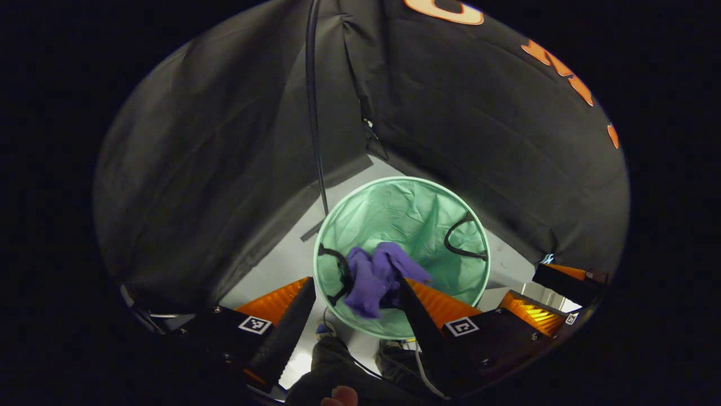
[request] If I'm looking through this camera, how far away is the spot at pixel (287, 305)?
[reply] 9.6 cm.
[request] I want to know how far the spot at pixel (266, 308) is from the camera.
[reply] 8.9 cm.
[request] What's the camera's distance to the spot at pixel (409, 298)?
[reply] 11.8 cm.
[request] What's the z-distance of the spot at pixel (452, 320) from the camera?
[reply] 7.7 cm.
[request] How far away does the spot at pixel (429, 315) sit from the point where this was shot?
[reply] 8.6 cm.
[request] The spot at pixel (432, 307) is how far from the camera?
[reply] 9.5 cm.
[request] From where this photo was taken, how far away is the spot at pixel (436, 326)?
[reply] 7.3 cm.
